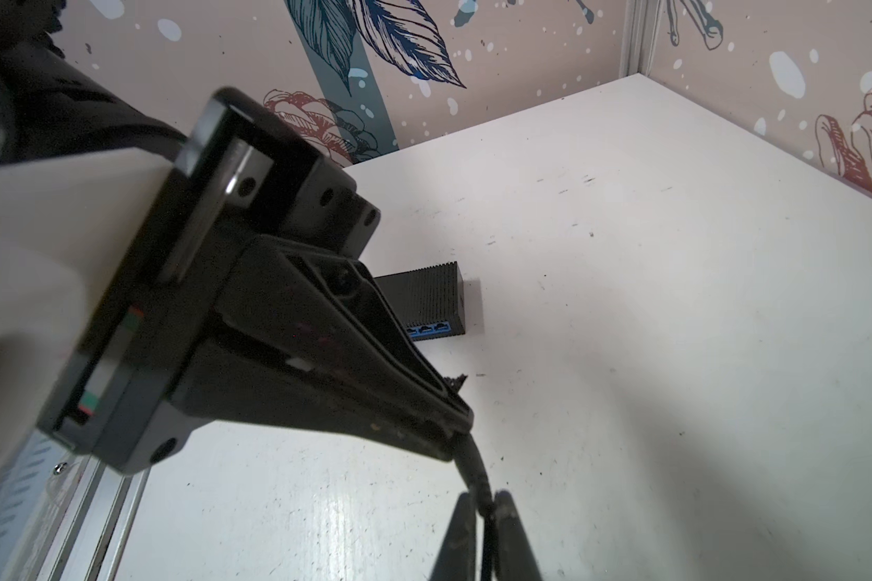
The gripper needs to line up with the switch at pixel (434, 298); what side-to-side move does that take? -> left: 4.1 centimeters
How much more must the gripper move forward for its fingers to be level with the switch at pixel (434, 298)? -> 22.7 centimeters
